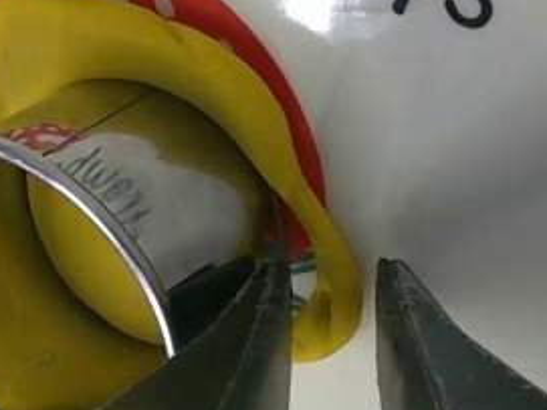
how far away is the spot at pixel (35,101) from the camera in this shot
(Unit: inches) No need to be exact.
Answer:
6 in
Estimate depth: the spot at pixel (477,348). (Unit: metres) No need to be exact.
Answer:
0.10 m
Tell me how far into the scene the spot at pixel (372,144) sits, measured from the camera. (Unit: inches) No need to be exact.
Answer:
6 in
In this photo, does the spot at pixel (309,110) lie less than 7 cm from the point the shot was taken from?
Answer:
no
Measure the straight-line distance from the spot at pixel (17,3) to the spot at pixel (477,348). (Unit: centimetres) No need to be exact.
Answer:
10 cm
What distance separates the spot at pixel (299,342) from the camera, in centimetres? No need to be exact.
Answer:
16 cm
